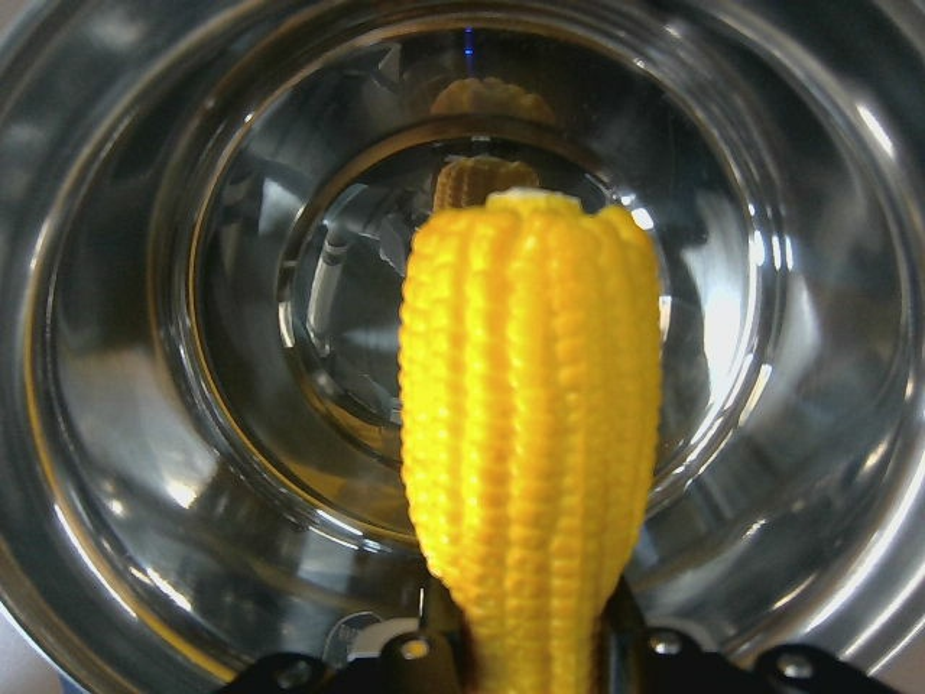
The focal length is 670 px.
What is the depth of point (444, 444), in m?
0.112
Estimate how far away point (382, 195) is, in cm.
19.8
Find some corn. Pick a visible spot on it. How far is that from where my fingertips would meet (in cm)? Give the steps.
Where the fingertips would meet: at (518, 589), depth ≈ 16.0 cm
Corn: at (528, 357), depth ≈ 10.7 cm
Forward = object depth − fingertip depth = 10.7 − 16.0 = -5.3 cm
Right of the fingertips ≈ -0.2 cm
Down from the fingertips ≈ -5.7 cm
Distance = √(forward² + right² + down²) = √((-5.3)² + (-0.2)² + (-5.7)²) = 7.8 cm
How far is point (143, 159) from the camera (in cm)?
15.1
